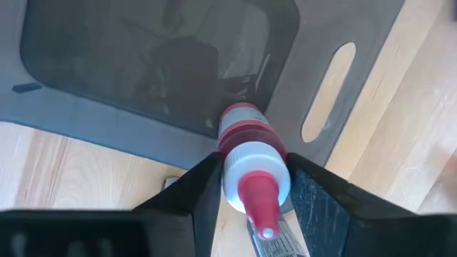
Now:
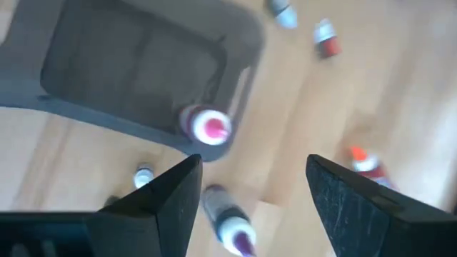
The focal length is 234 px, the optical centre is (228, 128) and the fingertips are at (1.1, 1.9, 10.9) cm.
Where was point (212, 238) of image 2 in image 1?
out of view
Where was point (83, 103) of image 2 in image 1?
[82, 91]
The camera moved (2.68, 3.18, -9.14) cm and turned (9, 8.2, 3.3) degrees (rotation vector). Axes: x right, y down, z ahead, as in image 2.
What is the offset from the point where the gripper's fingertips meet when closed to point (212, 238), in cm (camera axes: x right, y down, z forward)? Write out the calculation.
Match in image 1: out of view, so can't triangulate
Depth ≈ 28.8 cm
Right of the camera = (x − centre x) × depth / focal length = (212 − 228) × 28.8 / 234 = -2.0 cm
Down from the camera = (y − centre y) × depth / focal length = (238 − 128) × 28.8 / 234 = 13.5 cm
Offset = (right, down, depth) − fingertips = (-2.0, 13.5, 28.8) − (1.1, 1.9, 10.9) = (-3.1, 11.6, 17.9) cm
Between the fingers? no
